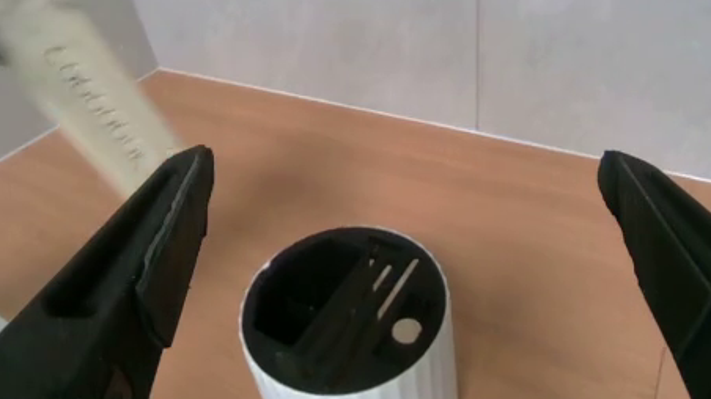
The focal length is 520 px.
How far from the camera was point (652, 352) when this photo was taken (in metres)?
0.523

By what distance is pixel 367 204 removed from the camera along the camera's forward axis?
2.565 ft

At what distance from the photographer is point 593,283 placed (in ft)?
1.972

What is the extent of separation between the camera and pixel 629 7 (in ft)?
1.963

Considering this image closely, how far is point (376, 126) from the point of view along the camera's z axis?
897 mm

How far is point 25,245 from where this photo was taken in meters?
0.829

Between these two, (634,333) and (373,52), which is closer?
(634,333)

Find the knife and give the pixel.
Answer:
(62,52)

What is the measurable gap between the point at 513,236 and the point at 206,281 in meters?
0.412

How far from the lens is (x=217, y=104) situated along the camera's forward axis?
1.050 meters

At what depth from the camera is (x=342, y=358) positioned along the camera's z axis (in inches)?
13.48

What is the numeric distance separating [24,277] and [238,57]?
548 mm

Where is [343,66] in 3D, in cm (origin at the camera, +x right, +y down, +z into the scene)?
(-2.0, -23.7, 90.8)

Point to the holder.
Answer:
[349,351]

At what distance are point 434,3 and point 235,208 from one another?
434 mm

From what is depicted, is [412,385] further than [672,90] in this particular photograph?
No

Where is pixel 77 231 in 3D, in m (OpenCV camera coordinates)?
(-0.445, 0.052, 0.840)

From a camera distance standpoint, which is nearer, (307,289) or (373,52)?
(307,289)

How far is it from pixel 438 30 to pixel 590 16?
219 mm
